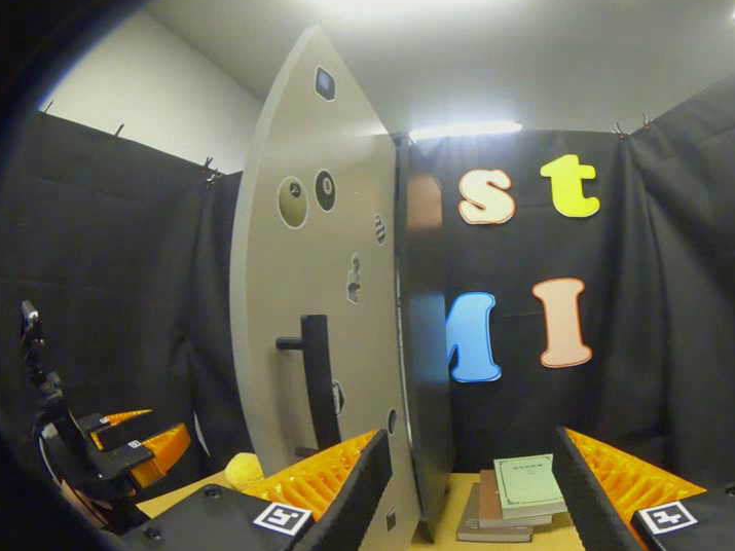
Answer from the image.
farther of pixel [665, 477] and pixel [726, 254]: pixel [726, 254]
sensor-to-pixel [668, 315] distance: 584 mm
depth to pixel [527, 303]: 817 mm
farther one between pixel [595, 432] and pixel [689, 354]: pixel [595, 432]
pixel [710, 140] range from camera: 404 mm
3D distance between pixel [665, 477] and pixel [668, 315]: 863 mm
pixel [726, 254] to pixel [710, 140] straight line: 351 mm
